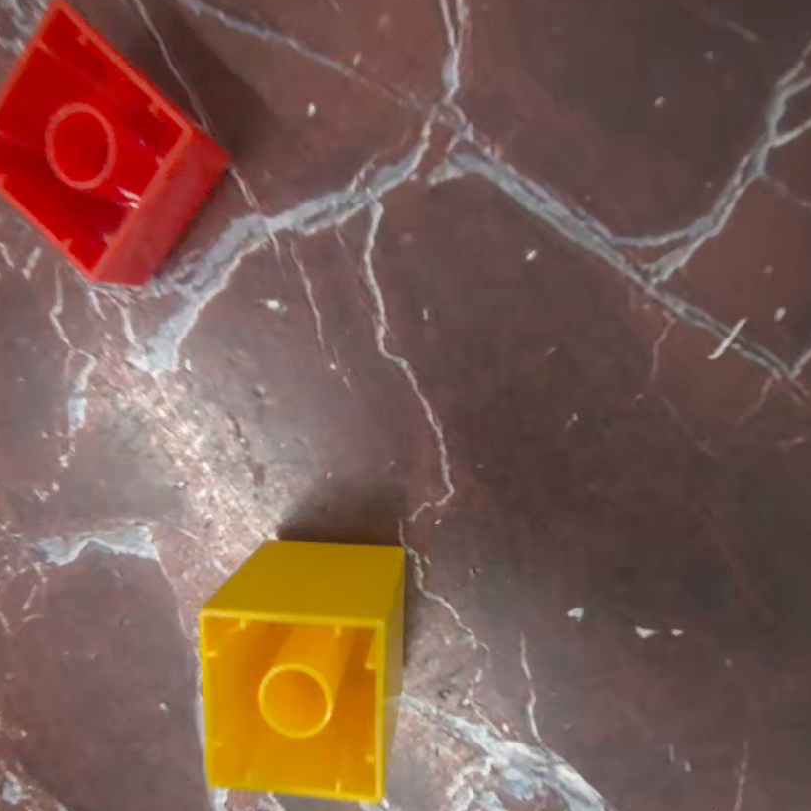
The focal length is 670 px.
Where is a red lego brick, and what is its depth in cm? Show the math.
Pixel: (85, 145)
Opposite edges: (28, 217), (151, 86)
Span in the image = √((151 - 28)² + (217 - 86)²) = 180 px
Actual span ≈ 3.1 cm
Depth = focal length · actual span / span in the image = 670 · 3.1 / 180 = 11.5 cm
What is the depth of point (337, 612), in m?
0.112
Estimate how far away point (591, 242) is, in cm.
13.2
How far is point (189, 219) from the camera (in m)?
0.136
